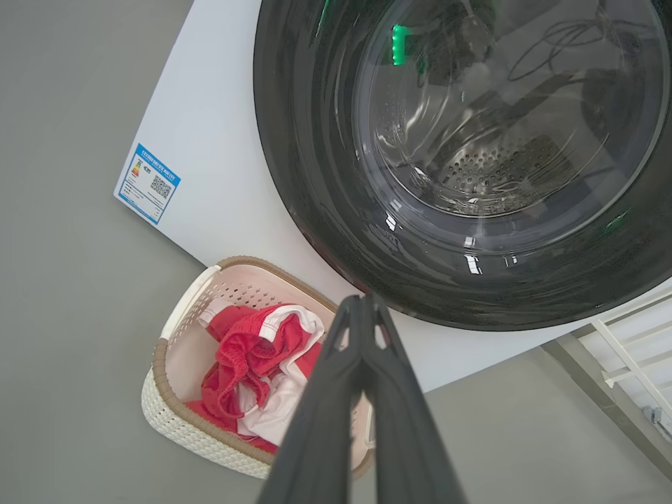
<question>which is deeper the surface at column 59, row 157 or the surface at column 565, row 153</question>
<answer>surface at column 59, row 157</answer>
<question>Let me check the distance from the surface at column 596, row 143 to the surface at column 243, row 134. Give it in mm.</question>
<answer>357</answer>
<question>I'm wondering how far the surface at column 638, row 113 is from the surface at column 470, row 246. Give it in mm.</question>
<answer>202</answer>
